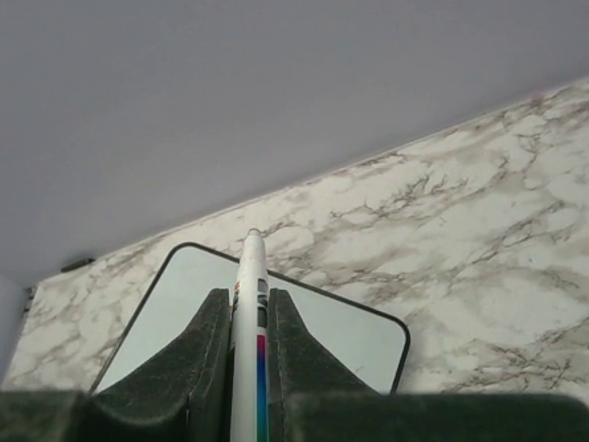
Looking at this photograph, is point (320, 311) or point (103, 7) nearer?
point (320, 311)

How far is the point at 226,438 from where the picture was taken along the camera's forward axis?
101 mm

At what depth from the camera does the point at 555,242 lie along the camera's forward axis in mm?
596

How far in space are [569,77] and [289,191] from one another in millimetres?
436

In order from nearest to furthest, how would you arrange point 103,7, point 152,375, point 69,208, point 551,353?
point 152,375
point 551,353
point 103,7
point 69,208

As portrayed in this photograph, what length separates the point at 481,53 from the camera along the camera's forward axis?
0.703 meters

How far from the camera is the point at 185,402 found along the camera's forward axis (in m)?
0.073

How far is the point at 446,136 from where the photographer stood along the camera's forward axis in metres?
0.773

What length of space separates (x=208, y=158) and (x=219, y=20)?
0.232 meters

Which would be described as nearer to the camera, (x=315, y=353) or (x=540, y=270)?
(x=315, y=353)

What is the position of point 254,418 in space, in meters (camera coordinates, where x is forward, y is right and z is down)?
(0.102, -0.008, 0.040)

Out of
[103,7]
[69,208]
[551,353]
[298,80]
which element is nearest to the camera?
[551,353]

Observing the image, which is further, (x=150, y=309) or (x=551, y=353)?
(x=150, y=309)

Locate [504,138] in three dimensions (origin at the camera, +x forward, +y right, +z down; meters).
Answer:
(0.722, 0.287, -0.113)

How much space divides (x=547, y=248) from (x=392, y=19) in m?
0.335

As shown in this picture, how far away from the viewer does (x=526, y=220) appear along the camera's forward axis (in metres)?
0.630

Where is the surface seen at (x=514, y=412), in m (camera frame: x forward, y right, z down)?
(0.034, 0.014, 0.013)

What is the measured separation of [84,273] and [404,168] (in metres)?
0.631

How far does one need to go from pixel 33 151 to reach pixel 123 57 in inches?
9.48

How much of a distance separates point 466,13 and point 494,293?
1.142 ft

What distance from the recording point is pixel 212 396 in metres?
0.090

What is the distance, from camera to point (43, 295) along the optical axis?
100.5 cm

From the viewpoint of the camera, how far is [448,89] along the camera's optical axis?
0.743 metres
